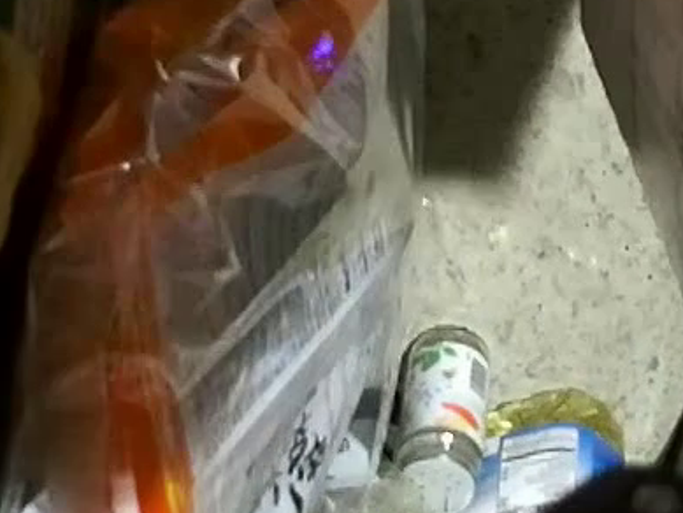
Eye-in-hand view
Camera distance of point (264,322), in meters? 0.440 m
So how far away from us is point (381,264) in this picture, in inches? 20.7 in
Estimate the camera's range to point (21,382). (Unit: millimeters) 372 mm
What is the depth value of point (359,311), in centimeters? 52.2 cm
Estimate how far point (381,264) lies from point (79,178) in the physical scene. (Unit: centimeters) 20.2 cm
